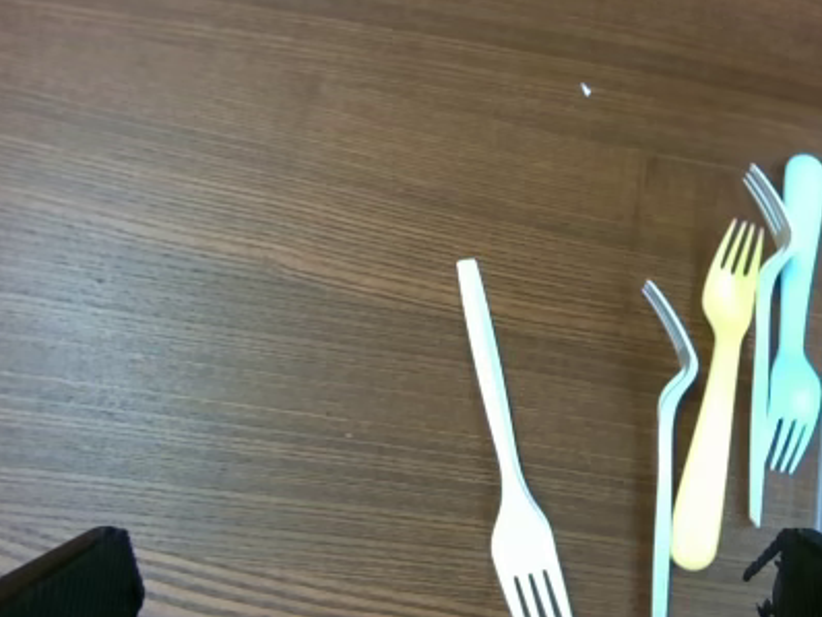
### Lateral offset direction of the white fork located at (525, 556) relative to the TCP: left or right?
Right.

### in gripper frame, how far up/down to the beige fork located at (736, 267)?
Down 45 millimeters.

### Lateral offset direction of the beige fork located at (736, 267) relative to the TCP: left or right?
Right.

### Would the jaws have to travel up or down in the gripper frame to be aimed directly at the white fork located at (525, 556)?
Down.

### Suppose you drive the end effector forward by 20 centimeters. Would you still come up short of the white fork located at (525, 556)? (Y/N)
N.

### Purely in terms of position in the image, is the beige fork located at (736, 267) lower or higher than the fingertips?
Higher.

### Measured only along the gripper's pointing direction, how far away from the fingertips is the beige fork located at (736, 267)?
230 millimeters.

